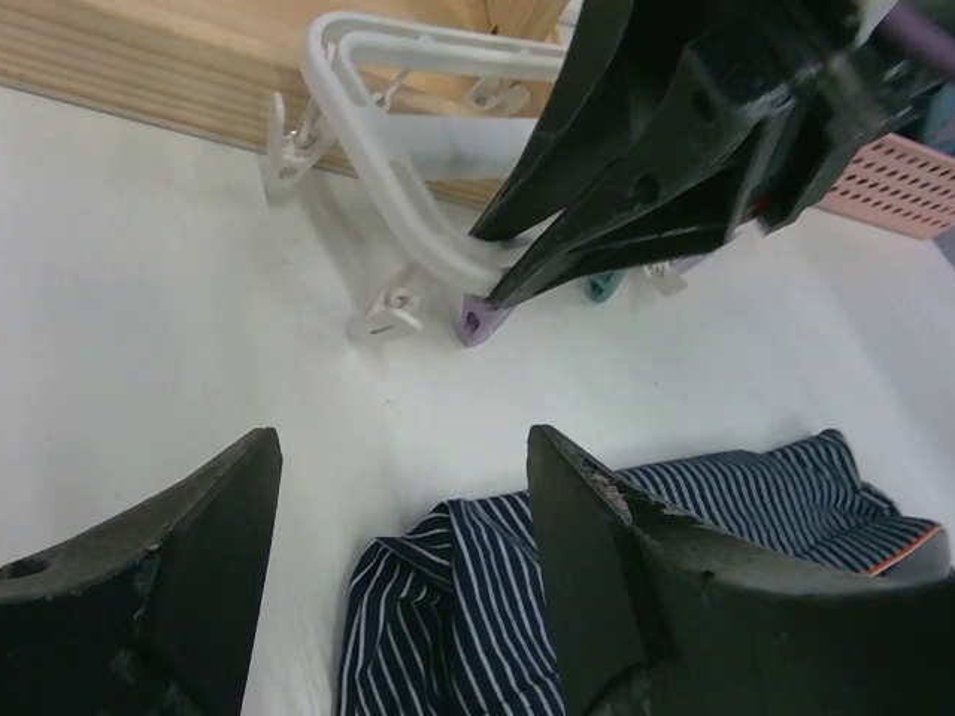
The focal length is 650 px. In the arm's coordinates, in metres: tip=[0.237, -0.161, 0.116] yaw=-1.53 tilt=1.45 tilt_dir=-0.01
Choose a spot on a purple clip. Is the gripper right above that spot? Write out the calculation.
Purple clip: at (478, 321)
Where the gripper would land: (290, 560)
Offset right in the image ≈ 0.078 m
Offset up in the image ≈ 0.117 m
Image right, in the arm's axes = (cos(yaw), sin(yaw)) = (cos(-1.53), sin(-1.53)) = (0.041, -0.999)
Image up, in the arm's axes = (-sin(yaw), cos(yaw)) = (0.999, 0.041)
Move = offset right × image right + offset up × image up = 0.078 × (0.041, -0.999) + 0.117 × (0.999, 0.041) = (0.120, -0.073) m
Target = tip + move = (0.237, -0.161) + (0.120, -0.073) = (0.357, -0.234) m
Distance to move = √(0.120² + (-0.073)²) = 0.140 m
Lined up (within 0.02 m)? 0.140 ≥ 0.02, so no
